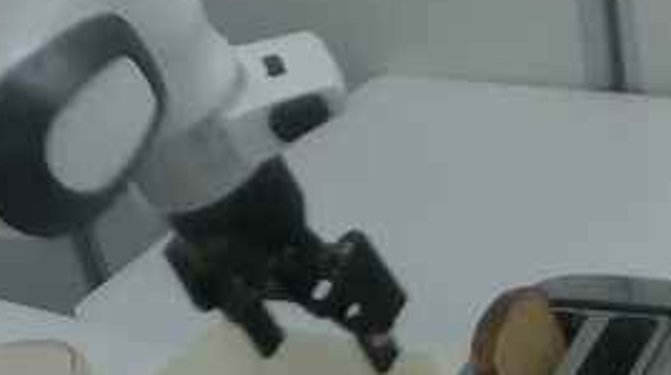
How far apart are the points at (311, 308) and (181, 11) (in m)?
0.202
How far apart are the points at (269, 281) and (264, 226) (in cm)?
4.7
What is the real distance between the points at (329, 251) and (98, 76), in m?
0.199
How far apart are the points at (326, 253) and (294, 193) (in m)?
0.038
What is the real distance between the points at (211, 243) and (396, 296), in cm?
11.3
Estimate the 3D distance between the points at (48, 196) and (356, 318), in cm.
23.8
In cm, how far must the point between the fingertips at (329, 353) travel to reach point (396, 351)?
5.7
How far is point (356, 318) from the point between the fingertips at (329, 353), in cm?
7.3
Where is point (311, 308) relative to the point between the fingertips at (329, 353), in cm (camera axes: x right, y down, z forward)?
-1.0, -2.6, -7.1
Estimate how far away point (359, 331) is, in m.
0.883
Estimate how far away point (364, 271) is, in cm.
85.3
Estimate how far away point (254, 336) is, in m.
0.958
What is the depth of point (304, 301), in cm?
87.6
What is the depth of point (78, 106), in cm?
69.5
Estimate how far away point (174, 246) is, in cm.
91.5
